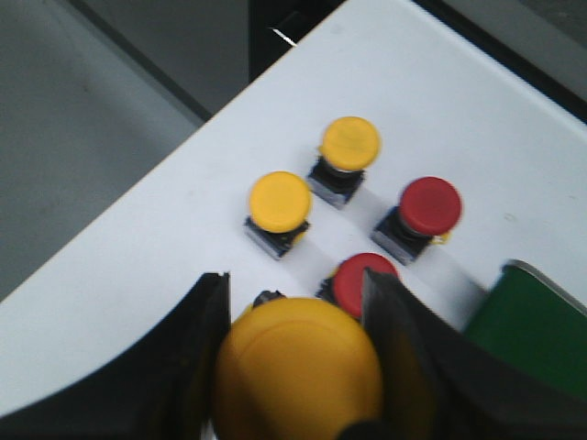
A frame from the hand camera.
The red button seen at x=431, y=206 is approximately 37 mm in width.
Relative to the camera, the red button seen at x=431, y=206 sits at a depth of 270 mm.
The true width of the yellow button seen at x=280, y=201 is 36 mm.
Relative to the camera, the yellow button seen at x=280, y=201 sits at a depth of 264 mm.
